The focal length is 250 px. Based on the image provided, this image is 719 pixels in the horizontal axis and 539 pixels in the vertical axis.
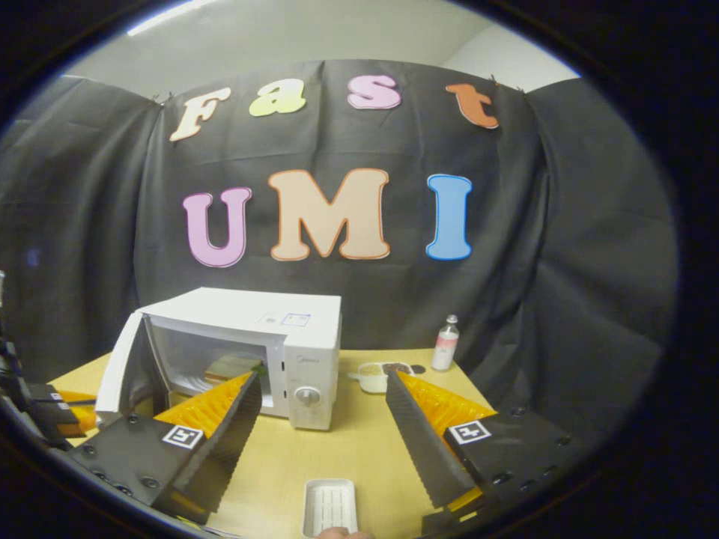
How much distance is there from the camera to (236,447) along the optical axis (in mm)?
72

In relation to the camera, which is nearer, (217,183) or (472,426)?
(472,426)

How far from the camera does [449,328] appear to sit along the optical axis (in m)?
0.629

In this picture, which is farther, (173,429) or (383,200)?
(383,200)

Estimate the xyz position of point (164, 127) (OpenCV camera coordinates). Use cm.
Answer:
(-86.6, -78.7, 63.8)

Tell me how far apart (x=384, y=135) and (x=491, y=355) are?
1010 mm

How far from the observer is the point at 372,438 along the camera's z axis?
372mm

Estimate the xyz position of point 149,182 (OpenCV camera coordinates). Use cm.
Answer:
(-88.7, -45.3, 67.2)

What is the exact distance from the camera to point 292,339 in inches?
13.35

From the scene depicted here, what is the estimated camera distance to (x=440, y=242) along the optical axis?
734 mm

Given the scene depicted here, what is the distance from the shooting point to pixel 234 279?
0.738 m

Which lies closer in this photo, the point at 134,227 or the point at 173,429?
the point at 173,429

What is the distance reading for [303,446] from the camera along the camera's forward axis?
33.1 cm

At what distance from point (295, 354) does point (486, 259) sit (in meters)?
0.693

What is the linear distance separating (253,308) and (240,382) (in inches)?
15.26

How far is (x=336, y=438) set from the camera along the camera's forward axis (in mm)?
367

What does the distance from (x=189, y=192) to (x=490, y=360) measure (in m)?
1.400
